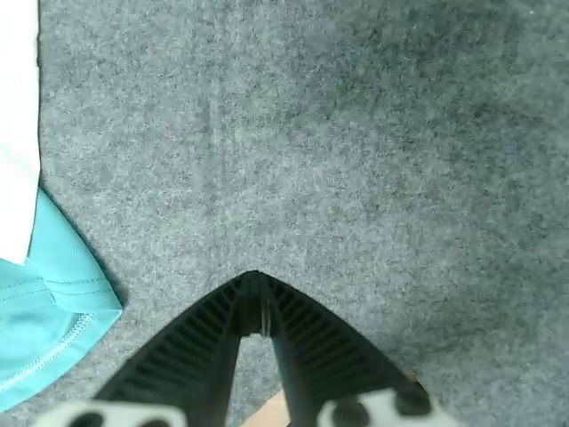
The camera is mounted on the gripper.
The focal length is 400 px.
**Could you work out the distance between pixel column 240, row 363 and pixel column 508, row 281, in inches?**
~6.4 inches

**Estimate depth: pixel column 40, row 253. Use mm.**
~216 millimetres

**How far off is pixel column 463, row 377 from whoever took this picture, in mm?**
~250 millimetres

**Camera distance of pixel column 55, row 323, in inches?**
~9.2 inches

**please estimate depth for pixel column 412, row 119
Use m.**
~0.201 metres

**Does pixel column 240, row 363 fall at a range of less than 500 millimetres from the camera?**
yes

